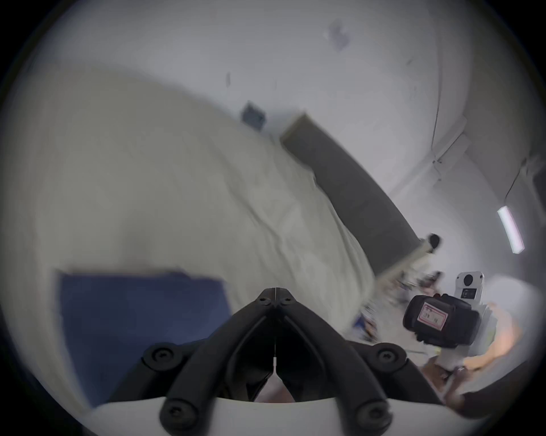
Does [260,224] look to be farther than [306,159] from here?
No

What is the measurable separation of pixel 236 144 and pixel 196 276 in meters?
0.546

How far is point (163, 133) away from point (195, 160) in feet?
0.426

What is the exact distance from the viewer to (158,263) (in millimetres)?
189

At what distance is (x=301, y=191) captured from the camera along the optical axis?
2.326 feet

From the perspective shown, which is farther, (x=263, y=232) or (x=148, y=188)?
(x=263, y=232)

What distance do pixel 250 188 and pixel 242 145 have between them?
0.959 ft

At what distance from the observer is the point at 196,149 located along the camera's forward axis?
0.393 m

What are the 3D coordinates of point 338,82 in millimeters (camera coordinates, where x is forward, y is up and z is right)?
(872, 1036, 494)

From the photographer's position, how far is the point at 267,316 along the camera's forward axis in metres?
0.077

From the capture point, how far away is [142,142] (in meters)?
0.259

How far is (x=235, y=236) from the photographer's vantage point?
32.5 cm

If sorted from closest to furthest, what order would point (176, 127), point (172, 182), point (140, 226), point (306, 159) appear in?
1. point (140, 226)
2. point (172, 182)
3. point (176, 127)
4. point (306, 159)

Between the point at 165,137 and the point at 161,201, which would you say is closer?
the point at 161,201

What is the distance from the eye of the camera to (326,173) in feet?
2.836

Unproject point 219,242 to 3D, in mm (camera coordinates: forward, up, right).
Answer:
(291, -44, -102)

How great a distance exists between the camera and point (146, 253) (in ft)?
0.596

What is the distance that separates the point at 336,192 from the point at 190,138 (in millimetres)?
747

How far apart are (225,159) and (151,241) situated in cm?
35.0

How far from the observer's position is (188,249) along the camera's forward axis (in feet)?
0.781

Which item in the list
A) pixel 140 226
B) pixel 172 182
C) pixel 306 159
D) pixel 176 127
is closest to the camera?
pixel 140 226

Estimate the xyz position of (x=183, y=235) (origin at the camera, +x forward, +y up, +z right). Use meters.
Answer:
(0.245, -0.028, -0.151)

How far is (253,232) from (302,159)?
0.736 metres
